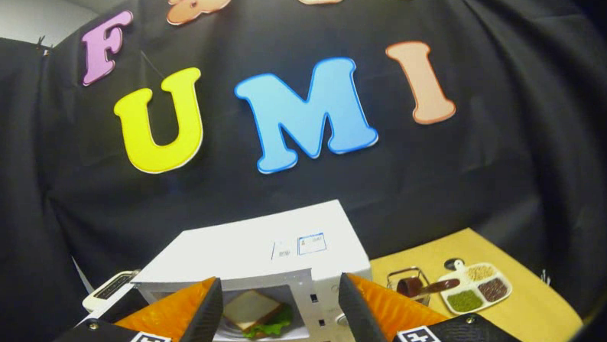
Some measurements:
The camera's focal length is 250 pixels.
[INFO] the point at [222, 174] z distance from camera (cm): 65.7
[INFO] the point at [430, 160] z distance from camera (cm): 67.9
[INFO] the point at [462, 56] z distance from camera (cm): 63.1
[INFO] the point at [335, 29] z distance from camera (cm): 63.0
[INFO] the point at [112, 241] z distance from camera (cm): 60.1
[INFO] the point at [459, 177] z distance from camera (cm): 67.9
